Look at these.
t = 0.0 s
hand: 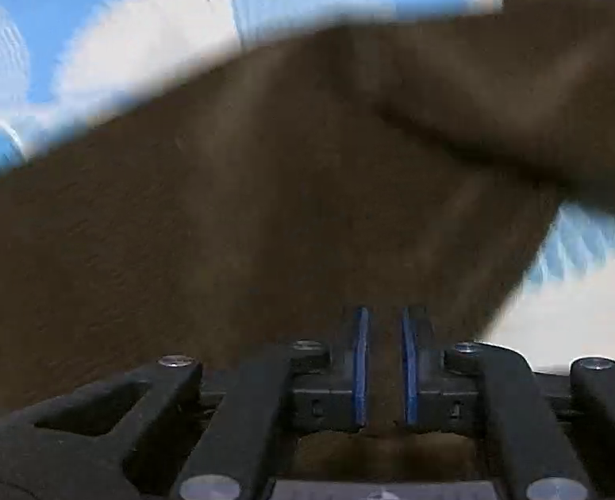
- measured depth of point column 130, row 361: 0.307 m
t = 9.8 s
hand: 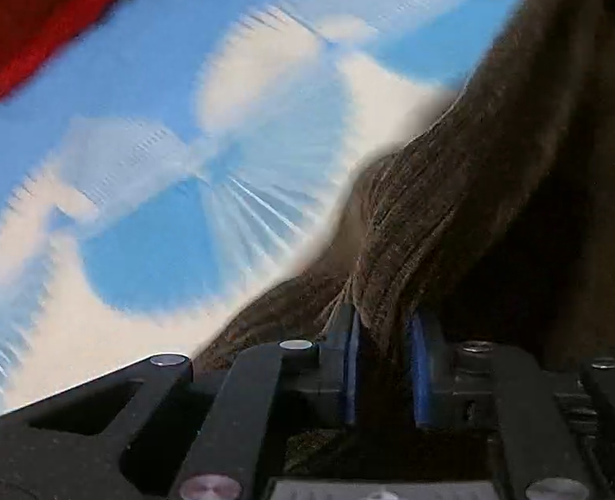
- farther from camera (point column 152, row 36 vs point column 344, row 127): Point column 152, row 36
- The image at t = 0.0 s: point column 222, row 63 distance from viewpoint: 0.445 m
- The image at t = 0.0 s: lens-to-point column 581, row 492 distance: 0.061 m
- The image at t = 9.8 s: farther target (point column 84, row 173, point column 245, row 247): Point column 84, row 173
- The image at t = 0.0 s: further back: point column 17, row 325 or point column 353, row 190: Point column 353, row 190
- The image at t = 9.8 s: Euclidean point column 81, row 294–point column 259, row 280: 0.207 m
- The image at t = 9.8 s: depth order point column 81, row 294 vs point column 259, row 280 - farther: Point column 81, row 294
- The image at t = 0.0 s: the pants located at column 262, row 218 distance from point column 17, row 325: 0.165 m
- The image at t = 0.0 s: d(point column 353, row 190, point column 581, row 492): 0.316 m
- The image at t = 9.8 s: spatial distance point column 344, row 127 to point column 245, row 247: 0.138 m
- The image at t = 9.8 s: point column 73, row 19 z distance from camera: 0.903 m
